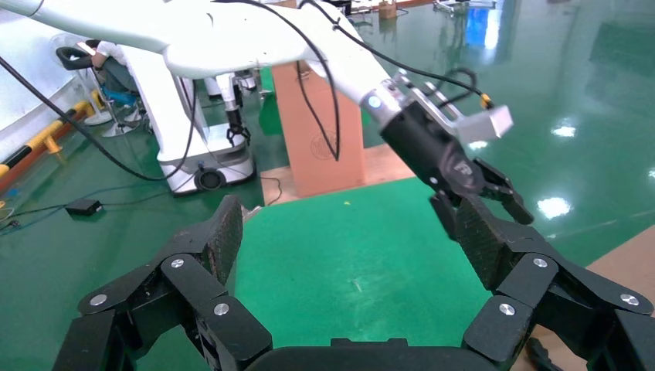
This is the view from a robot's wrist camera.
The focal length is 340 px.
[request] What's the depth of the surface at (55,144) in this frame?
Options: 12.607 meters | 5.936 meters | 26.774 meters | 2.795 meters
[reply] 2.795 meters
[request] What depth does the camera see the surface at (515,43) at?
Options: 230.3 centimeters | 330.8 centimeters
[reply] 330.8 centimeters
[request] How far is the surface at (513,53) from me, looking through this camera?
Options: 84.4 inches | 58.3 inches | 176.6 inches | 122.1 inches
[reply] 122.1 inches
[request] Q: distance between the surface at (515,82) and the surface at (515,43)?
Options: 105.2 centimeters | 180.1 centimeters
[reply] 105.2 centimeters
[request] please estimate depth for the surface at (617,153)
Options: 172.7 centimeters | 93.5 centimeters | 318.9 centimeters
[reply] 172.7 centimeters
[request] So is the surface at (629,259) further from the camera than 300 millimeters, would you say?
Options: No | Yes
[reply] Yes
